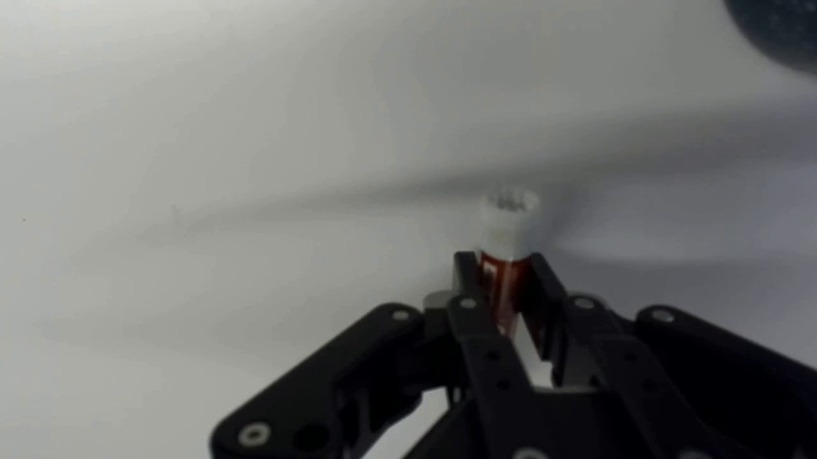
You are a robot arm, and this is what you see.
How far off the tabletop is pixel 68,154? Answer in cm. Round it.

0

